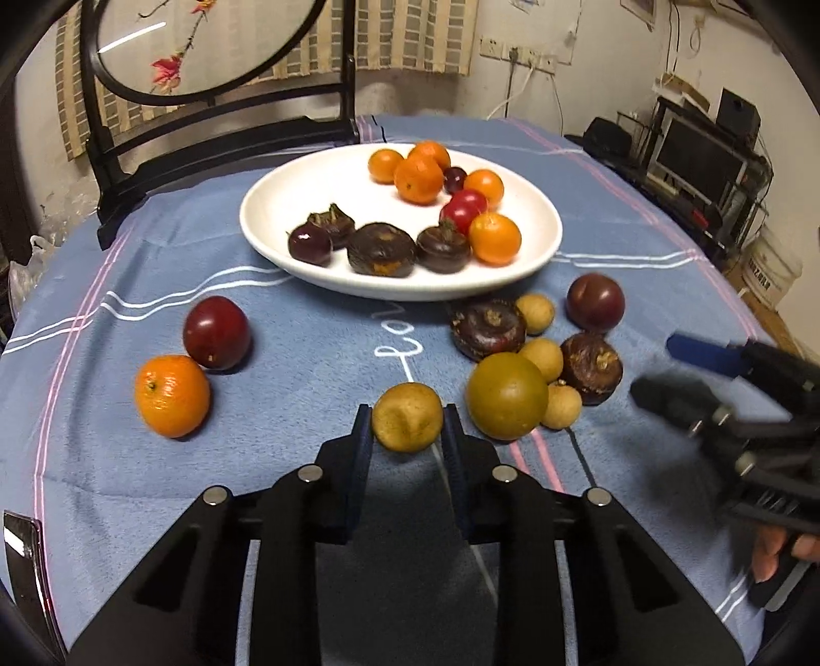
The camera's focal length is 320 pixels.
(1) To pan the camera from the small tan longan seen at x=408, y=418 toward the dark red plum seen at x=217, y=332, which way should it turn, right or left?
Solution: Left.
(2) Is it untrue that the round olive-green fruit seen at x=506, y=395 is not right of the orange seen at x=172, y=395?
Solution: Yes.
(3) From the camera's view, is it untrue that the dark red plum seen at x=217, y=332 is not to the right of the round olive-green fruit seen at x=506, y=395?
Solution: No.
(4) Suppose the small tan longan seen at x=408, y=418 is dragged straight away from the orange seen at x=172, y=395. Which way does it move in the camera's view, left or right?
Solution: Right.
